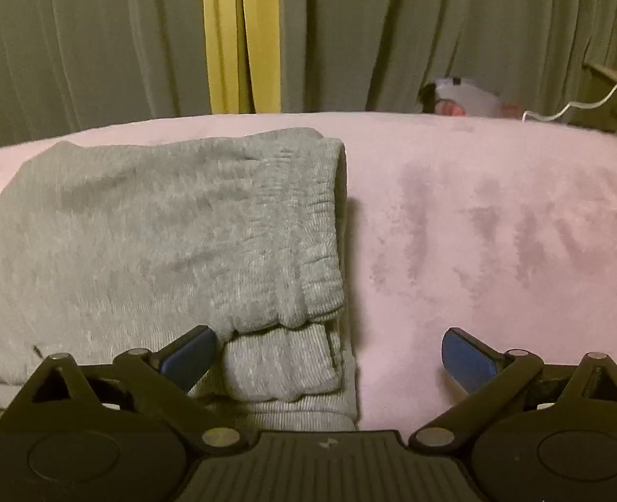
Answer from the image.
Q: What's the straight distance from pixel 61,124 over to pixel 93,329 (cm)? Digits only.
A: 131
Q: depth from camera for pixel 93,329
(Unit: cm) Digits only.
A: 16
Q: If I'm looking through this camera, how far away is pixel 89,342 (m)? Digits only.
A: 0.16
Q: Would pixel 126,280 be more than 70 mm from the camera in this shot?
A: Yes.
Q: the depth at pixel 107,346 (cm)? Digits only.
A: 15
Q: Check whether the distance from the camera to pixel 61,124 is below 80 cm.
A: No.
